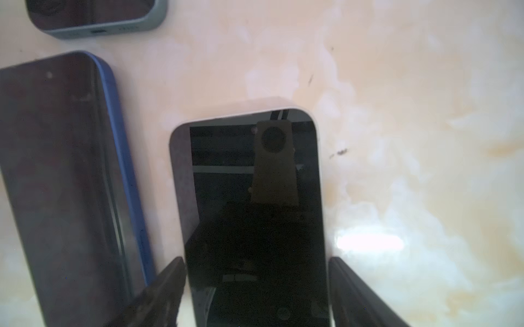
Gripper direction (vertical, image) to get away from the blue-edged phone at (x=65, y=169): down.
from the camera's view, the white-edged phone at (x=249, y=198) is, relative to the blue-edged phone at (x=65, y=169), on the right.
